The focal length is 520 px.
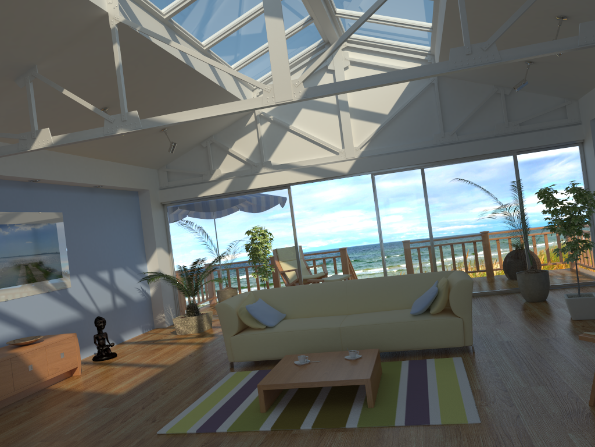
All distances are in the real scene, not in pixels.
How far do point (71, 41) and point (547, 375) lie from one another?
4620 mm

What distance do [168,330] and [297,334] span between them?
3660mm

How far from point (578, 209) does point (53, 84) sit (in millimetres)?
5040

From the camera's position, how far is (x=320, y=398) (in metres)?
3.78

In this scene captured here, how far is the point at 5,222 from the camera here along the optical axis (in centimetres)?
552

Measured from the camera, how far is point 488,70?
265 inches

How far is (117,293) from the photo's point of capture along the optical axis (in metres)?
7.34

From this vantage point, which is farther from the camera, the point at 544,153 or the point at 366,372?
the point at 544,153

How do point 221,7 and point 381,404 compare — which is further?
point 221,7

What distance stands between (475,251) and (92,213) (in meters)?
5.40

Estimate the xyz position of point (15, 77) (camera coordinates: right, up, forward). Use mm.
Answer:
(-2452, 1270, 4479)

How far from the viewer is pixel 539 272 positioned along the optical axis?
6394 mm

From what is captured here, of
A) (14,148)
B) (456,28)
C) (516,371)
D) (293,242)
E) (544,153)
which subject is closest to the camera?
(516,371)

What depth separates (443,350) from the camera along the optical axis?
4711mm

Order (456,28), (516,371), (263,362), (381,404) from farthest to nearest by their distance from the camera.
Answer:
(456,28) > (263,362) > (516,371) > (381,404)

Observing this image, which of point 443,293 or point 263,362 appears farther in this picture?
point 263,362

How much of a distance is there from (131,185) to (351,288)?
13.2 ft

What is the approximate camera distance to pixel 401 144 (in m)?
7.68

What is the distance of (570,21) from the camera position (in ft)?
15.5

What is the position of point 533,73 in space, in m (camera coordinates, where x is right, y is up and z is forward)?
(2.94, 1.87, 6.43)

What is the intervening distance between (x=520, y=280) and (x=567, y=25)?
3.06 m

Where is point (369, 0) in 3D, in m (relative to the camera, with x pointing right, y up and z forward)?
(0.87, 2.67, 6.18)

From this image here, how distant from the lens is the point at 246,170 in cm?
819
